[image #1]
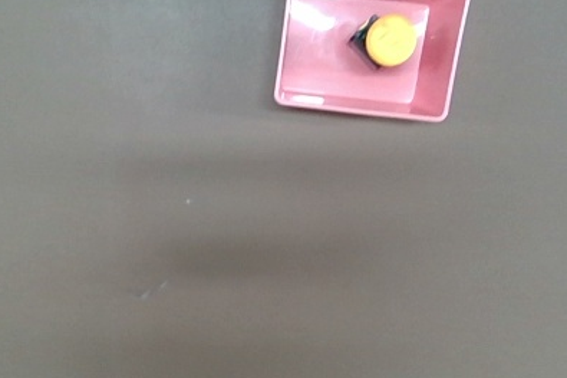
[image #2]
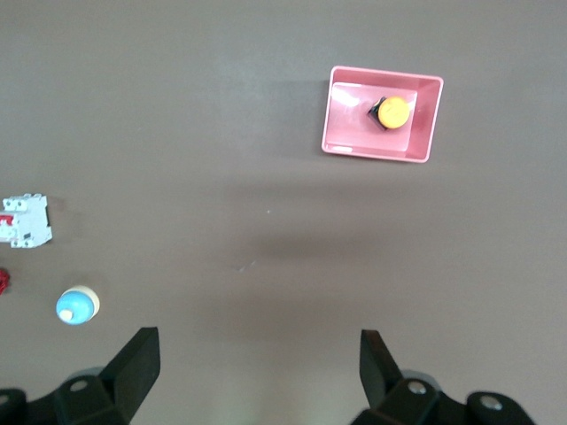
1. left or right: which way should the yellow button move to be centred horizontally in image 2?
left
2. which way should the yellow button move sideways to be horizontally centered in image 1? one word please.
left
